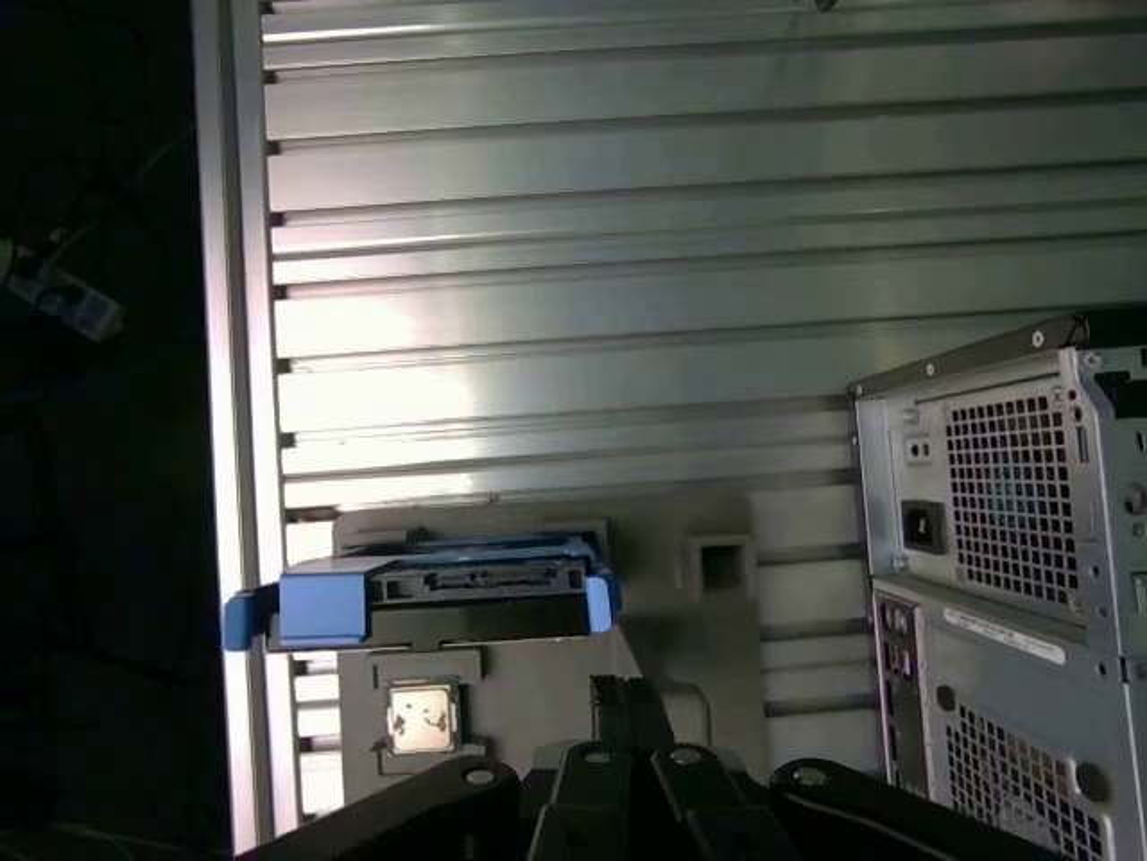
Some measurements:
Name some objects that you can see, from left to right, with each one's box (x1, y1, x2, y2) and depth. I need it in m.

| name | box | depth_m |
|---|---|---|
| white power strip | [7, 246, 124, 343] | 1.182 |
| silver computer case | [851, 309, 1147, 861] | 0.272 |

